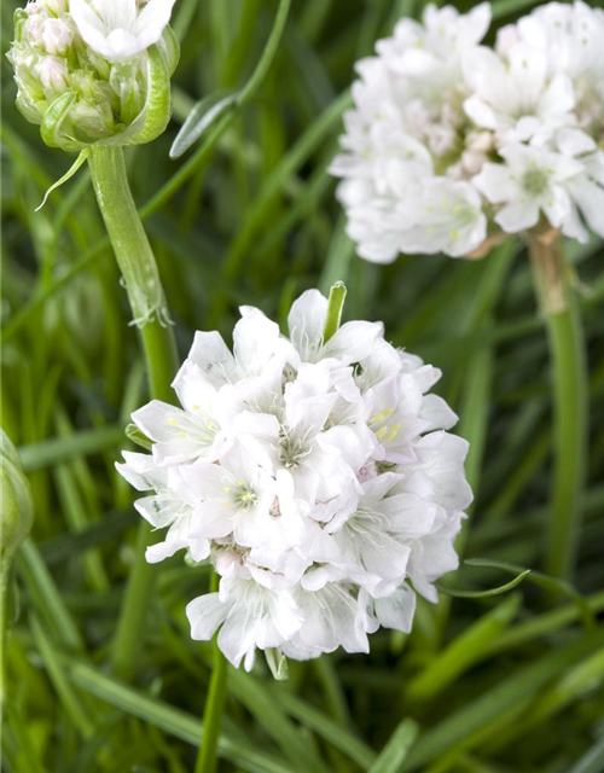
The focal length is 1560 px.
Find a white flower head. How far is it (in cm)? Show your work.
Position in the image: (302, 482)
Opposite edges: (291, 308), (320, 652)
Size in the image = √((320 - 291)² + (652 - 308)²) = 345 px
Physical size ≈ 2.3 cm
Distance from the camera = focal length · physical size / size in the image = 1560 · 2.3 / 345 = 10.4 cm
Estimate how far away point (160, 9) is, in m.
0.099
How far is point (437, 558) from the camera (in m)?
0.108
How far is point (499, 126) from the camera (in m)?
0.131
